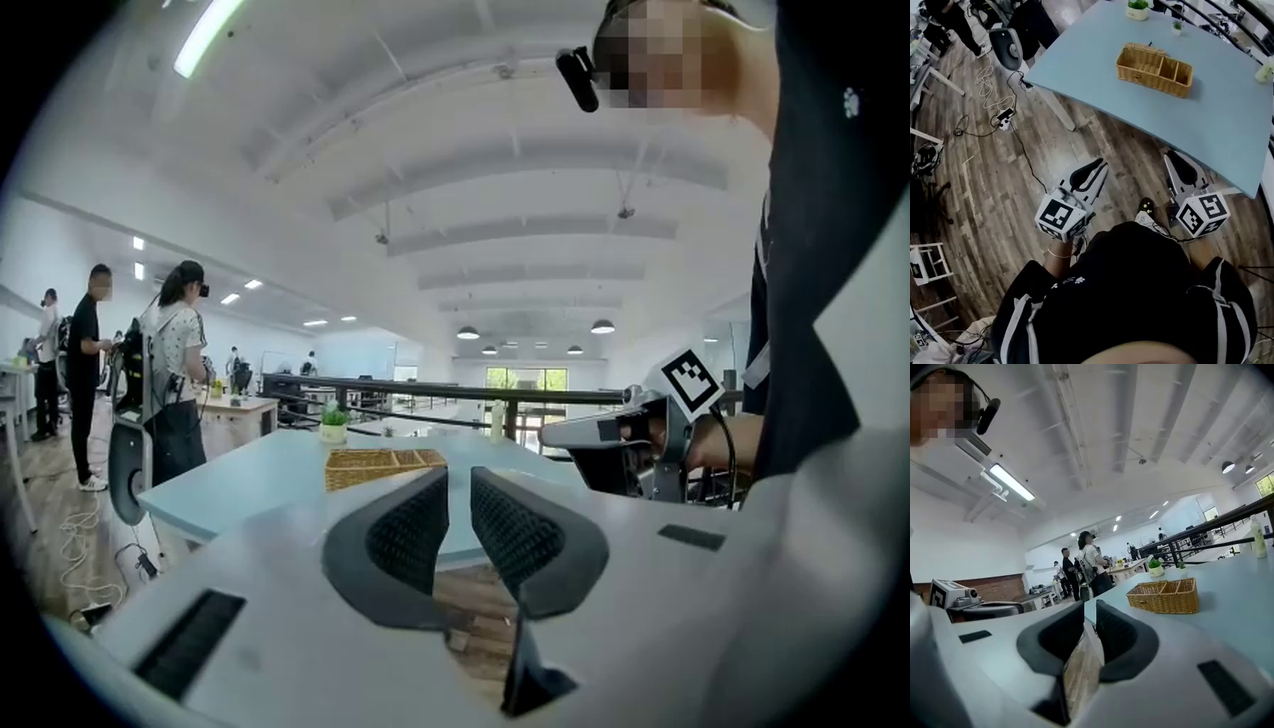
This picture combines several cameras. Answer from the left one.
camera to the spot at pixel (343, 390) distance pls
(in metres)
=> 1.694 metres
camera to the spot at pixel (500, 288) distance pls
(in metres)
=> 4.838 metres
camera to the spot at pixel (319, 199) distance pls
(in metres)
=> 2.370 metres
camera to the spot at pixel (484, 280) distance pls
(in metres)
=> 4.549 metres
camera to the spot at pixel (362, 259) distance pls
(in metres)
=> 3.501 metres
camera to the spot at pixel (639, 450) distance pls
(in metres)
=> 0.157 metres
